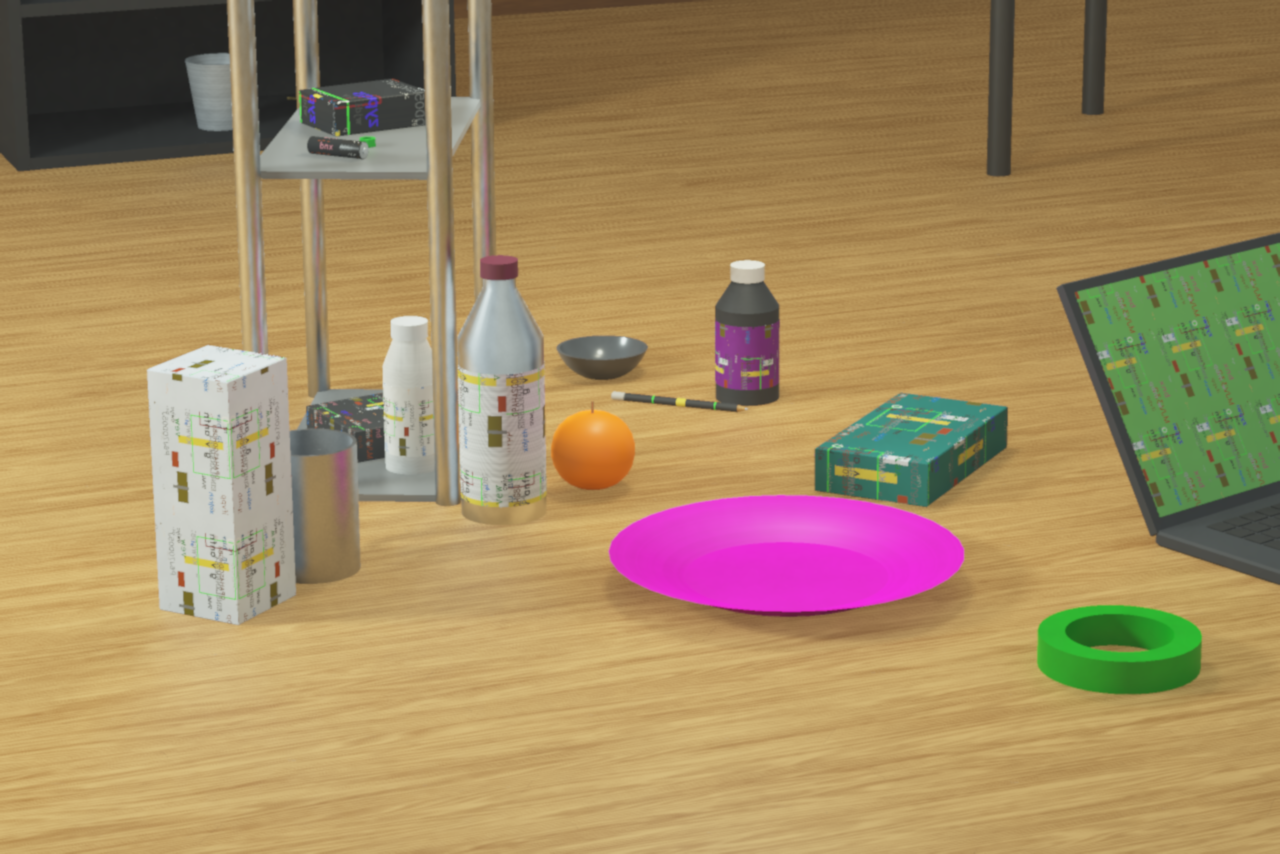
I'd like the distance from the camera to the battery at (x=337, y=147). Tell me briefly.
The battery at (x=337, y=147) sits about 264 centimeters away.

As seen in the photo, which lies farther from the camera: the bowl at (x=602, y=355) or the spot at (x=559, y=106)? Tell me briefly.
That's the spot at (x=559, y=106).

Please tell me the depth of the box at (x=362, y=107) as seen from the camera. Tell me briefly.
Its depth is about 273 centimeters.

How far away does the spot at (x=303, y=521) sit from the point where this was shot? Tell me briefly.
248 centimeters.

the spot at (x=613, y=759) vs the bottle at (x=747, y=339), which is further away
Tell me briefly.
The bottle at (x=747, y=339) lies farther out.

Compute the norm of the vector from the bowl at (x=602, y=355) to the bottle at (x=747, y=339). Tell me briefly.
My estimate is 19 centimeters.

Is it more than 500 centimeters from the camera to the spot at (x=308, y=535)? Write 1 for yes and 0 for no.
0

